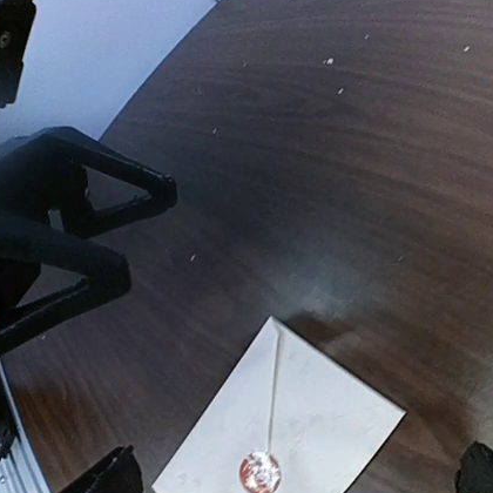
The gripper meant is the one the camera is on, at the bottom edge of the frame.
The envelope seen at (289, 405) lies roughly 15 centimeters from the fingertips.
